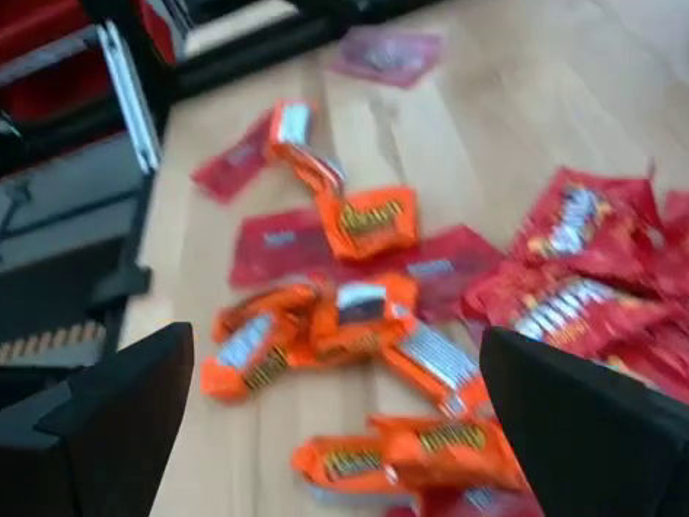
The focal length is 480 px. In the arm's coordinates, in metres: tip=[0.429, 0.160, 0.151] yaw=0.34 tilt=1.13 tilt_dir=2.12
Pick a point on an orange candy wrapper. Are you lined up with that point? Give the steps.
Orange candy wrapper: at (453, 452)
Where the gripper would land, going straight down: (448, 493)
Gap right in the picture ≈ 0.007 m
Gap up in the picture ≈ 0.014 m
Picture right, in the arm's axes = (cos(yaw), sin(yaw)) = (cos(0.34), sin(0.34)) = (0.943, 0.333)
Picture up, in the arm's axes = (-sin(yaw), cos(yaw)) = (-0.333, 0.943)
Move = gap right × picture right + gap up × picture up = 0.007 × (0.943, 0.333) + 0.014 × (-0.333, 0.943) = (0.002, 0.016) m
Target = tip + move = (0.429, 0.160) + (0.002, 0.016) = (0.431, 0.176) m
Distance to move = √(0.002² + 0.016²) = 0.016 m
Lined up (within 0.02 m)? 0.016 < 0.02, so yes
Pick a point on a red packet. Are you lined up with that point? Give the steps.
Red packet: at (388, 57)
Where the gripper would land, going straight down: (448, 493)
Gap right in the picture ≈ 0.023 m (as if seen from straight overhead; perspective puts the point's pixel left of the landing spot)
Gap up in the picture ≈ 0.390 m
Picture right, in the arm's axes = (cos(yaw), sin(yaw)) = (cos(0.34), sin(0.34)) = (0.943, 0.333)
Picture up, in the arm's axes = (-sin(yaw), cos(yaw)) = (-0.333, 0.943)
Move = gap right × picture right + gap up × picture up = 0.023 × (0.943, 0.333) + 0.390 × (-0.333, 0.943) = (-0.108, 0.375) m
Target = tip + move = (0.429, 0.160) + (-0.108, 0.375) = (0.321, 0.535) m
Distance to move = √((-0.108)² + 0.375²) = 0.390 m
Lined up (within 0.02 m)? 0.390 ≥ 0.02, so no
